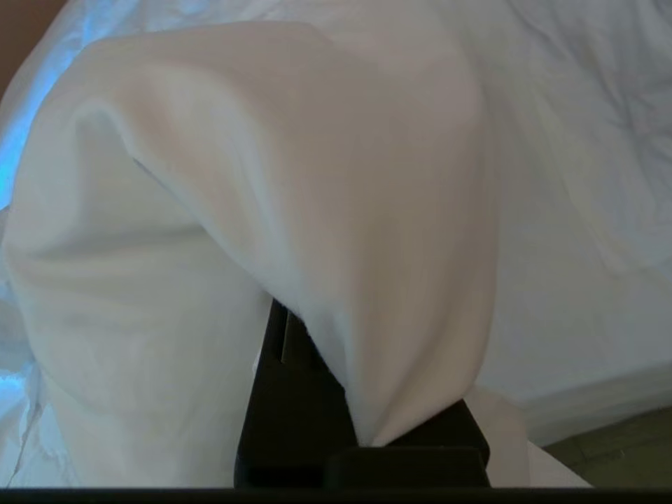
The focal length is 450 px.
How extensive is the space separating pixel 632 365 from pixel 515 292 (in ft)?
0.357

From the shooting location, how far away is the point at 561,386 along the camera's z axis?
0.420 meters

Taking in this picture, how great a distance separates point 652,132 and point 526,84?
0.405 ft

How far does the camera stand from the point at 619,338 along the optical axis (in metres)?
0.401

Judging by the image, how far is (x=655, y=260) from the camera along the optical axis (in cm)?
39.2

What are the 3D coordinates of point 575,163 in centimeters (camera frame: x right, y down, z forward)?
(22.3, -8.3, 43.9)

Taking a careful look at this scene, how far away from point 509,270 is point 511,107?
165 mm

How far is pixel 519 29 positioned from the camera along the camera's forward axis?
0.459 metres

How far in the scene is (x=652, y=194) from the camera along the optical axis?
395mm

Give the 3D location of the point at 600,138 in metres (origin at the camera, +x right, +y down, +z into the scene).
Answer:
(0.235, -0.102, 0.420)

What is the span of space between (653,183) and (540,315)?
144mm

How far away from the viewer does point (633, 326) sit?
0.397 meters

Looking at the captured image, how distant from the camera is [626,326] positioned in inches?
15.74

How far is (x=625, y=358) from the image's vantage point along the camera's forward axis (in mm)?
397

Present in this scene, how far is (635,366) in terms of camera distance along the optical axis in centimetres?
39.3

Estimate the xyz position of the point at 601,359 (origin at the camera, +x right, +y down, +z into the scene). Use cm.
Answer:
(22.8, 9.3, 40.5)
